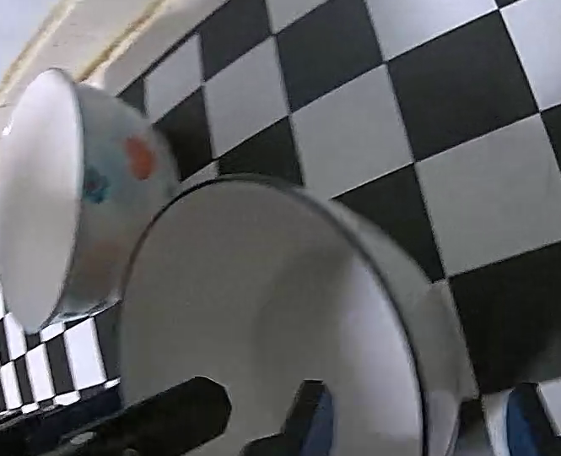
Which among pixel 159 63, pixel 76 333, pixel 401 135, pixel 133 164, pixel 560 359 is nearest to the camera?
pixel 560 359

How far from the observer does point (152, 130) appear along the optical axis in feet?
0.776

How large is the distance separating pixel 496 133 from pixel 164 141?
0.509 feet

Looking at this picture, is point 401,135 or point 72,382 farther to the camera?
point 72,382

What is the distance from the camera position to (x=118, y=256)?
21.0 centimetres

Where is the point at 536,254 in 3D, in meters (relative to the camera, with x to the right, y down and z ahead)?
(0.075, 0.007, 0.139)

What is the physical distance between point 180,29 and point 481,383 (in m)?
0.222

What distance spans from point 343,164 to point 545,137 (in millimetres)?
73

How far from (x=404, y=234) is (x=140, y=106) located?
174mm

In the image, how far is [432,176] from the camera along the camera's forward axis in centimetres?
16.2

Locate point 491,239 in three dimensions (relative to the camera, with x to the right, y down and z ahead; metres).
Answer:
(0.064, 0.003, 0.148)

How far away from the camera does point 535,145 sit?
5.53 inches

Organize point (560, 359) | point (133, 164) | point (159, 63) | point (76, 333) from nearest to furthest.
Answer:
1. point (560, 359)
2. point (133, 164)
3. point (159, 63)
4. point (76, 333)

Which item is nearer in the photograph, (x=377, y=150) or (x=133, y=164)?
(x=377, y=150)

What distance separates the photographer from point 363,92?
18.1cm

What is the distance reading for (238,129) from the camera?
0.730 ft

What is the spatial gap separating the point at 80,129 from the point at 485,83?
0.149 meters

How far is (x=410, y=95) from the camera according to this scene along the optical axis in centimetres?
16.9

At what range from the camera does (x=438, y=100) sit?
162 mm

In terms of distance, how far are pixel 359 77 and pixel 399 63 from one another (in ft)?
0.054

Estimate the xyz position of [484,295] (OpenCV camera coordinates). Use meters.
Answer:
(0.062, 0.021, 0.149)

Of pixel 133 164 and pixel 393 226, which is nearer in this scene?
pixel 393 226

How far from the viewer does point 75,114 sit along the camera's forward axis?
192mm
